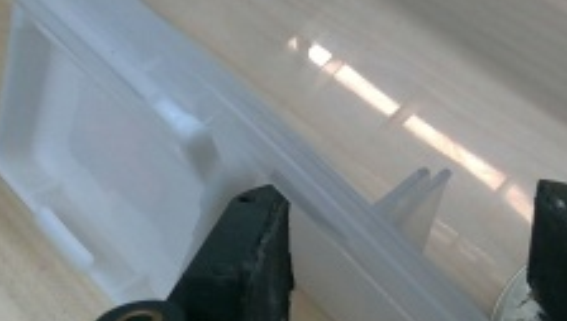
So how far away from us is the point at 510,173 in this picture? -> 18.3 cm
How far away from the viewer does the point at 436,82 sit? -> 20.5 cm
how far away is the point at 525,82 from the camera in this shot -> 20.0 cm
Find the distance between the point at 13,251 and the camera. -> 19.5 cm
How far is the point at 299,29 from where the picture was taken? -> 22.7 cm
